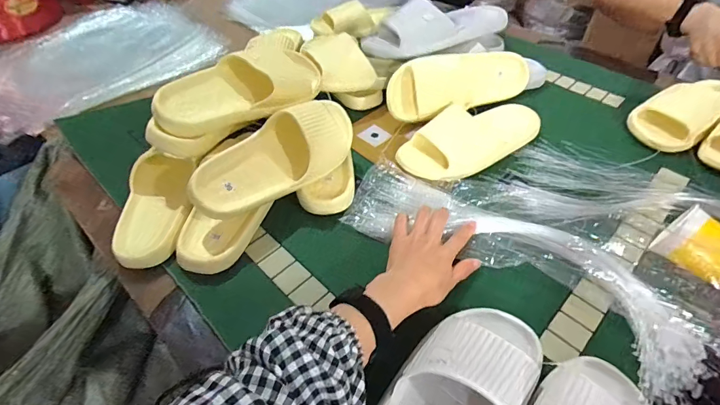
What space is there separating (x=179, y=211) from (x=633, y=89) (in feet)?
2.657

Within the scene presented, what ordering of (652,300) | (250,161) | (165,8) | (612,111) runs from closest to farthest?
1. (652,300)
2. (250,161)
3. (612,111)
4. (165,8)

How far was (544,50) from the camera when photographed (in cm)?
86.8

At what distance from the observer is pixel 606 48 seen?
1.740 m

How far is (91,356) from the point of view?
0.597 meters

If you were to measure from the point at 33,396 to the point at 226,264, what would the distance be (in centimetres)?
28.5

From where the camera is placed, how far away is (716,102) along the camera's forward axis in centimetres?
65.1

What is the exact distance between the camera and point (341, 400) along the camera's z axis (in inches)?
11.09

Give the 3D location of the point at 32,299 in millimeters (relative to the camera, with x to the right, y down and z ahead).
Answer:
(-583, 172, 692)

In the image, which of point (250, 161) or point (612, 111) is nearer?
point (250, 161)

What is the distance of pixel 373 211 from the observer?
21.53 inches

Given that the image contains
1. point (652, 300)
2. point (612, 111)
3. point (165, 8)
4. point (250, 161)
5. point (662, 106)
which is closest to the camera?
point (652, 300)

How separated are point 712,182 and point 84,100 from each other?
1041 mm

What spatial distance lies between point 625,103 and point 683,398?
54.2 cm

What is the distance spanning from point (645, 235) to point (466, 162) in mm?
248

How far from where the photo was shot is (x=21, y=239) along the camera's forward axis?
2.195 feet

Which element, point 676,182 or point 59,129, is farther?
point 59,129

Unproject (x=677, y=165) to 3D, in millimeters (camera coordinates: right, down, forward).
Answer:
(487, -57, 618)

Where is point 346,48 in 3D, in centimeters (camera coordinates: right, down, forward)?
(-2.4, -26.1, 67.0)

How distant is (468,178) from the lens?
58.8 cm

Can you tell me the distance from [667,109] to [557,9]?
1.929 meters

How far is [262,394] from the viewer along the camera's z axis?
0.257m

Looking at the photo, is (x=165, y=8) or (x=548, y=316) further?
(x=165, y=8)
